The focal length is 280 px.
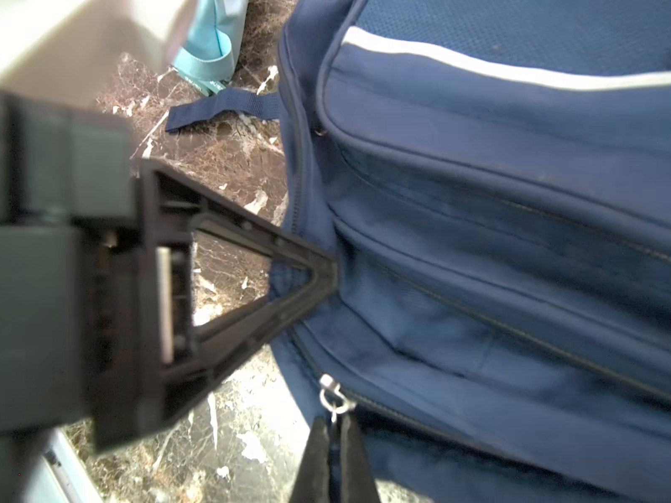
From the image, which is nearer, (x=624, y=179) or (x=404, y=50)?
(x=624, y=179)

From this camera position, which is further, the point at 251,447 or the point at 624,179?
the point at 251,447

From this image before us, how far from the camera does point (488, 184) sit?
4.04 inches

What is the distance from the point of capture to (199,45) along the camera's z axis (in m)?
0.21

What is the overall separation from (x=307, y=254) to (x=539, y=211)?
0.09 metres

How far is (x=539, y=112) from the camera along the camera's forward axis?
0.10 m

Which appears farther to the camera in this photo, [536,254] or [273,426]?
[273,426]

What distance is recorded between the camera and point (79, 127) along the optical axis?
0.05m

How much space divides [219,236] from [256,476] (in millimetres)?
140

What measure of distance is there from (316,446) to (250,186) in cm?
18.0

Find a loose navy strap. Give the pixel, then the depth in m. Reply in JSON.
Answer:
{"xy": [219, 109], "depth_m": 0.239}

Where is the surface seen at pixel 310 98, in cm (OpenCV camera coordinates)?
(-1.3, -7.3, 14.4)

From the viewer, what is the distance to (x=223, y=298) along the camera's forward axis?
196mm

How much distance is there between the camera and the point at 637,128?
0.306 ft

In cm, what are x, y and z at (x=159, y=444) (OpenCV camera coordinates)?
(-11.3, 11.6, 17.9)

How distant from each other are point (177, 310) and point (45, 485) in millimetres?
236

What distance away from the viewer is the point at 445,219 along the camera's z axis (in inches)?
4.61

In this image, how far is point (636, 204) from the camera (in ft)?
0.29
